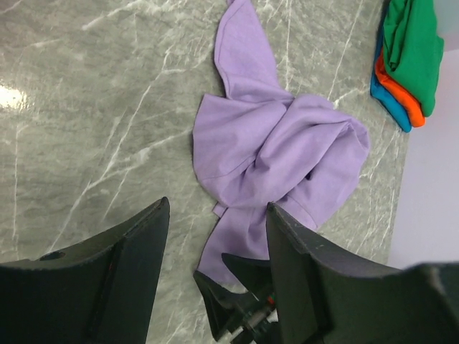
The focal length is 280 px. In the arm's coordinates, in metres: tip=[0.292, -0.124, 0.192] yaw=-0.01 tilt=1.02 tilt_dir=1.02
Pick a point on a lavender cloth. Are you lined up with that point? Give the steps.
Lavender cloth: pixel (270, 146)
Spot straight below the gripper: (112, 181)
Error right in the image ≈ 0.174 m
Error up in the image ≈ 0.039 m
Image right, in the arm's axes = (cos(yaw), sin(yaw)) = (cos(-0.01), sin(-0.01)) = (1.000, -0.010)
Image up, in the arm's axes = (-sin(yaw), cos(yaw)) = (0.010, 1.000)
Move = error right × image right + error up × image up = 0.174 × (1.000, -0.010) + 0.039 × (0.010, 1.000) = (0.174, 0.037) m
New position = tip + move = (0.292, -0.124) + (0.174, 0.037) = (0.466, -0.087) m
Length of the move = √(0.174² + 0.037²) = 0.178 m
Lined up (within 0.02 m)? 0.178 ≥ 0.02, so no
